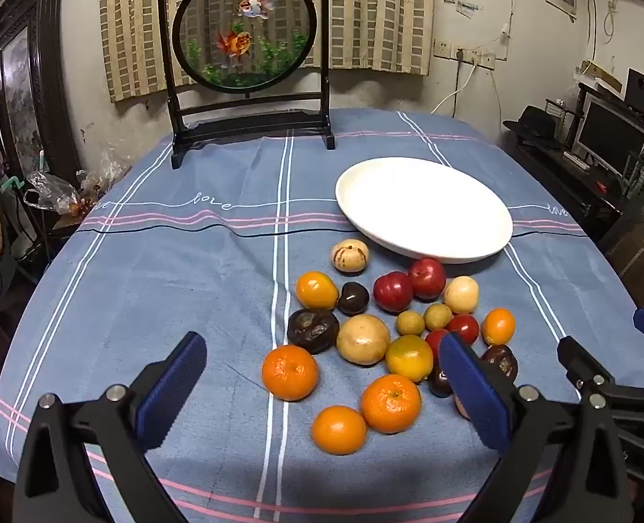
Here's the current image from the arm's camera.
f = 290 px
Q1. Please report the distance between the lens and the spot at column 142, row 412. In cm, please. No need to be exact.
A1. 6 cm

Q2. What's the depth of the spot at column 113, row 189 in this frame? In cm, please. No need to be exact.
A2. 44 cm

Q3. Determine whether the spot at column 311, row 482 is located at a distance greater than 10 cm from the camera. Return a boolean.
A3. true

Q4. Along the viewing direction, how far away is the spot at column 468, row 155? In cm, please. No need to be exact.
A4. 52 cm

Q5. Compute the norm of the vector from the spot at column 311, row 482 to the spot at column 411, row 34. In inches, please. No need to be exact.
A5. 51 in

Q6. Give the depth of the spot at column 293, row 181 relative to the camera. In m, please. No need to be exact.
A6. 0.46 m

